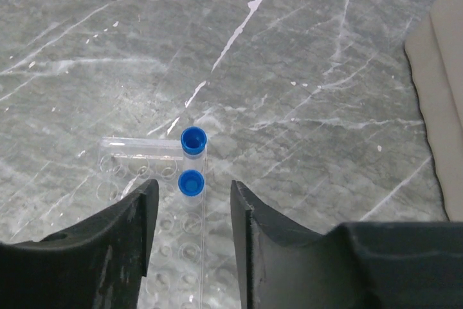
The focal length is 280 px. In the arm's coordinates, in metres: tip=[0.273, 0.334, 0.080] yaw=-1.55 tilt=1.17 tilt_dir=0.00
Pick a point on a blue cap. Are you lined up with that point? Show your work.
Blue cap: at (193, 135)
Going straight down, the gripper lands at: (194, 188)
Error right in the picture ≈ 0.000 m
Error up in the picture ≈ 0.025 m
Picture right, in the arm's axes = (cos(yaw), sin(yaw)) = (cos(-1.55), sin(-1.55)) = (0.021, -1.000)
Picture up, in the arm's axes = (-sin(yaw), cos(yaw)) = (1.000, 0.021)
Move = error right × picture right + error up × picture up = 0.000 × (0.021, -1.000) + 0.025 × (1.000, 0.021) = (0.025, 0.001) m
Target = tip + move = (0.273, 0.334) + (0.025, 0.001) = (0.298, 0.335) m
Distance to move = √(0.025² + 0.001²) = 0.025 m
Lined up (within 0.02 m)? 0.025 ≥ 0.02, so no
